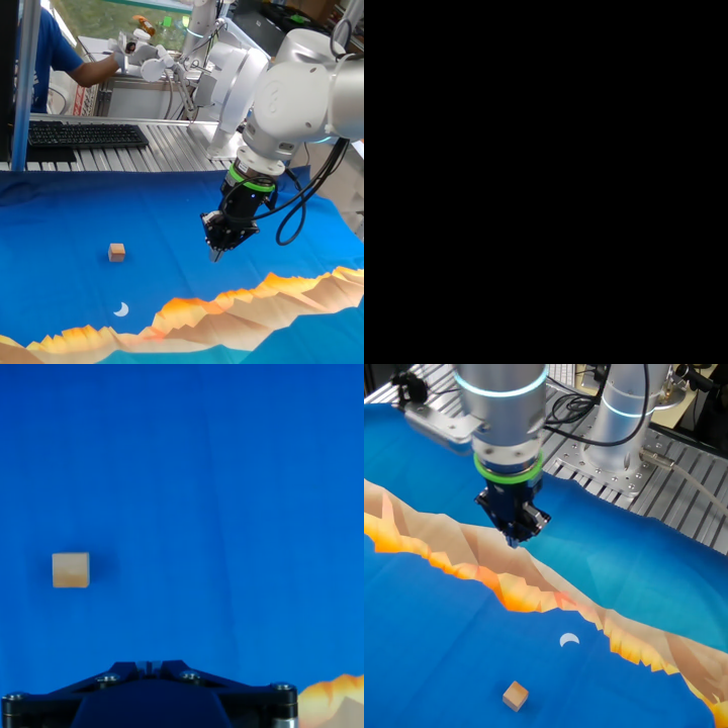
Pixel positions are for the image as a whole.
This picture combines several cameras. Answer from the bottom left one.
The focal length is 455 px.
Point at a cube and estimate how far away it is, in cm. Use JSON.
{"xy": [69, 569], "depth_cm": 41.1}
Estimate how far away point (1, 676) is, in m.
0.444
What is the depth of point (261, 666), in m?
0.454
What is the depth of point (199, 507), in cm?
44.2
